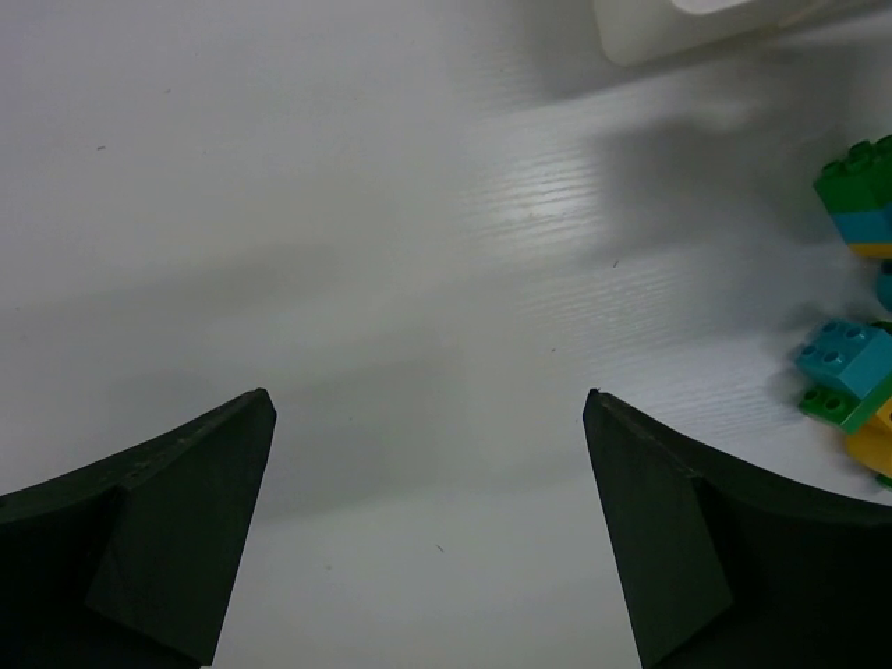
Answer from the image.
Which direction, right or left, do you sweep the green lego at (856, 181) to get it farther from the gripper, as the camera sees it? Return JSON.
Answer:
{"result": "right"}
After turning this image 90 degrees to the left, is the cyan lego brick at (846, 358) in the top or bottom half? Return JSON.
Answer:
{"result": "top"}
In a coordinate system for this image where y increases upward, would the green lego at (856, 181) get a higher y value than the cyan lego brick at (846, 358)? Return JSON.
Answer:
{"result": "yes"}
